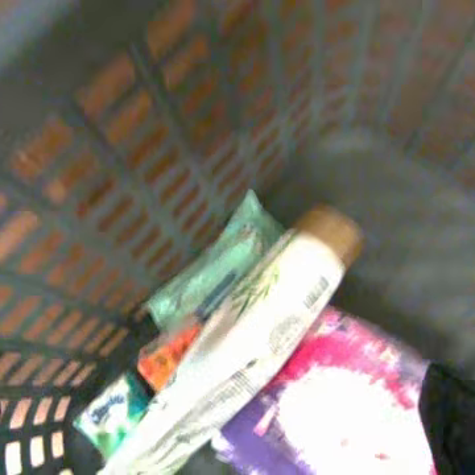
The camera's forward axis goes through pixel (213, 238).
- Provide the 3D position vector of the tube in the camera's frame, axes x right, y down, z forward, in inches.
= (0.9, 2.1, 10.1)
